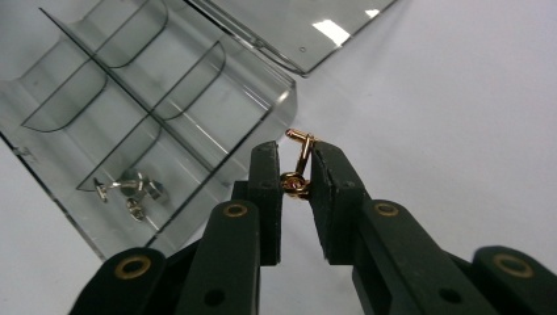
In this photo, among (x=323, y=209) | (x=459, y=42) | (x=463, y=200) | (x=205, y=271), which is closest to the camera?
(x=205, y=271)

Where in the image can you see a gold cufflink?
(298, 163)

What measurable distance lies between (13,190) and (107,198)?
74 millimetres

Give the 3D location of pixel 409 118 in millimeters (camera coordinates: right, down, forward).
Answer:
(79, -23, 171)

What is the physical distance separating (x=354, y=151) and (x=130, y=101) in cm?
15.2

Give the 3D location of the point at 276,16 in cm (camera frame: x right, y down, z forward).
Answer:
(-0.1, -9.7, 19.7)

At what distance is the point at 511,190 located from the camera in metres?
0.156

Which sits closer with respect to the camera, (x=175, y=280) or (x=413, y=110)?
(x=175, y=280)

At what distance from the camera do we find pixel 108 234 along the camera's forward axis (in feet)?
0.547

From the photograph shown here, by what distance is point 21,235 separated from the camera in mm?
185

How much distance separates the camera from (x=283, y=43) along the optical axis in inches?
7.52

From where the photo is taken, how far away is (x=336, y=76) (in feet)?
0.600

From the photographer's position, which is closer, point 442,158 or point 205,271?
point 205,271

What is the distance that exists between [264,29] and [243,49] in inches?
0.83

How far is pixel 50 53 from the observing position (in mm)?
213

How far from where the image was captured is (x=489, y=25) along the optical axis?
178mm

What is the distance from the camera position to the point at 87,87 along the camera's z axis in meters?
0.188

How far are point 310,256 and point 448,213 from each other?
0.080m
